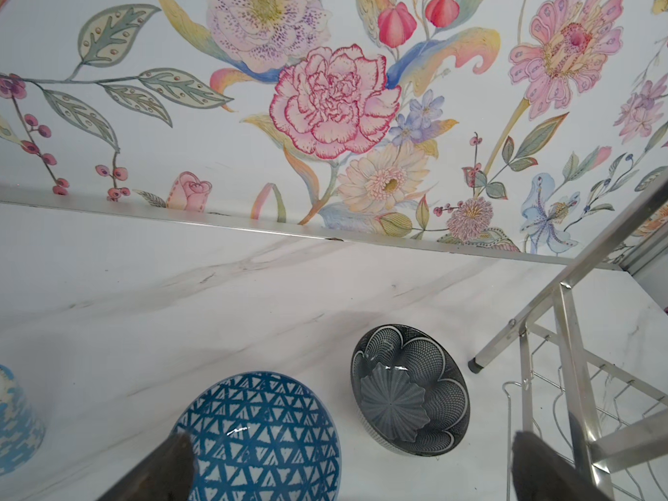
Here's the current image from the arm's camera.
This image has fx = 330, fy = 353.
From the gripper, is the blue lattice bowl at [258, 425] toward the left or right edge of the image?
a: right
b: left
b: left
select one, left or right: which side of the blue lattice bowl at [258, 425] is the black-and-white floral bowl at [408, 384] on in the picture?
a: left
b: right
b: right
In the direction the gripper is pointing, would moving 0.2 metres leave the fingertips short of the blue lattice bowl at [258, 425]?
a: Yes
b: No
b: No
